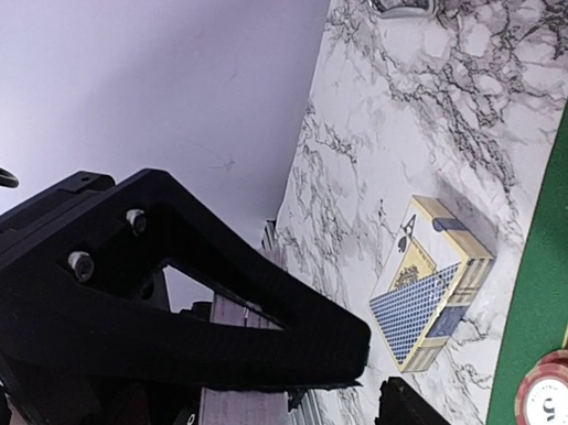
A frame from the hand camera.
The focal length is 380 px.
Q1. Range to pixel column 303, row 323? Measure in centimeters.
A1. Roughly 7.7 cm.

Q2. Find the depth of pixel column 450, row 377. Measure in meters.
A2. Roughly 0.195 m.

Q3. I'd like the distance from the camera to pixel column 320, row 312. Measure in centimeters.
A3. Roughly 8.1 cm.

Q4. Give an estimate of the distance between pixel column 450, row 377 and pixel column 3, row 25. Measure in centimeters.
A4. Roughly 61.6 cm.

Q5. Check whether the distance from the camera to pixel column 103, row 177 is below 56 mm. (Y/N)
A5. N.

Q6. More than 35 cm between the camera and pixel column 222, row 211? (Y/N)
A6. Y.

